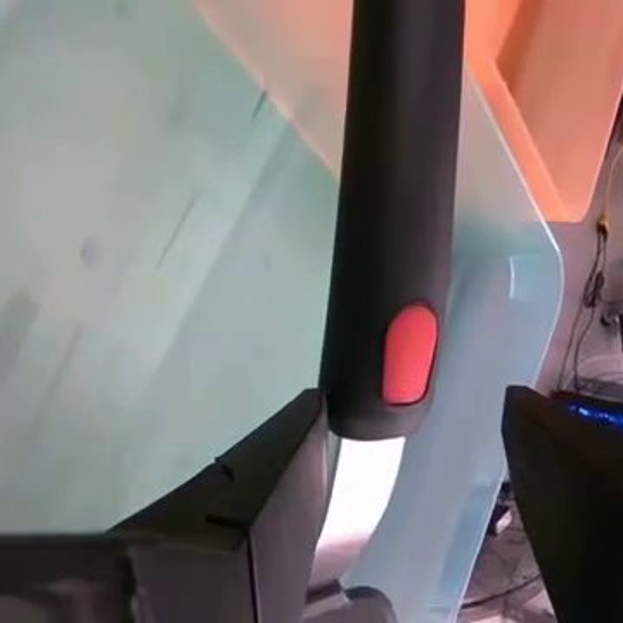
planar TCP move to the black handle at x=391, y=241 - left: 1 cm, up: 3 cm
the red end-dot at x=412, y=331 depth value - 10 cm
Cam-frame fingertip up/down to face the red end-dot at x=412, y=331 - up
